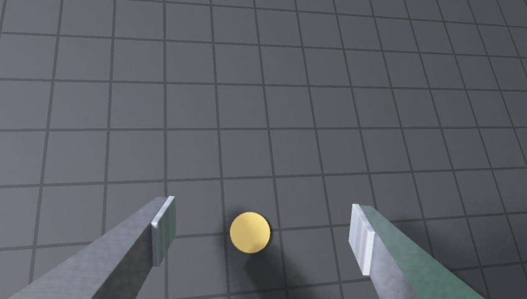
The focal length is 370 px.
Which direction along each gripper axis, and how far, to get the fingertips on the coin @ (x=250, y=232)?

Approximately 0.7 centimetres left, 2.2 centimetres down and 3.2 centimetres forward.

How far left or right, up or down, and forward or back must the fingertips move to reach the spot at pixel (x=403, y=153)?

Travel 7.7 centimetres right, 0.4 centimetres up and 7.7 centimetres forward.

Would you say the spot at pixel (x=464, y=115) is left or right of the gripper?

For the spot at pixel (x=464, y=115), it's right.

Suppose you drive the end effector forward by 5 centimetres. Would you still come up short of the spot at pixel (x=464, y=115)?

Yes.

What's the approach-axis offset to the spot at pixel (x=498, y=185) from the fingertips?

I'd say 7.9 centimetres.

With respect to the gripper, is the spot at pixel (x=498, y=185) located on the left or on the right?

Right, judging by the image.

In its own camera frame, must the tool tip rise or drop to point straight at the spot at pixel (x=464, y=115)?

Up in the wrist-cam view.

